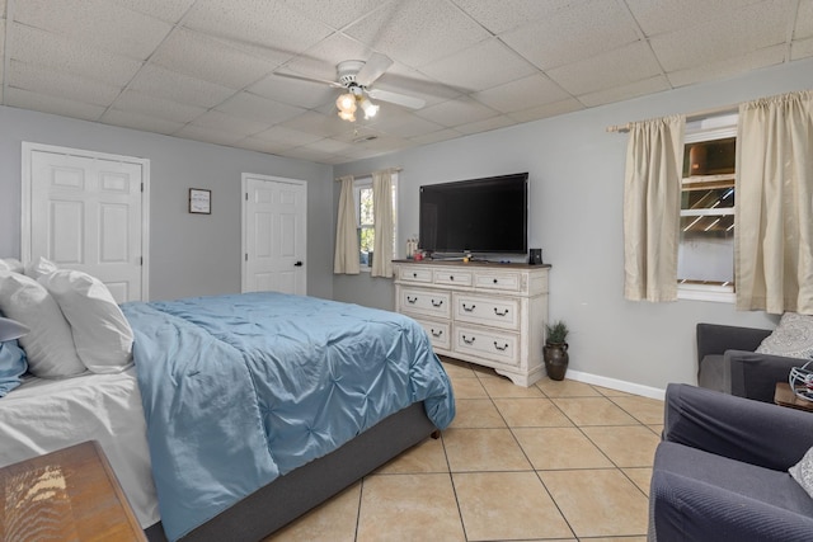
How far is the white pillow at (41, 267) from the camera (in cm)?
191.1
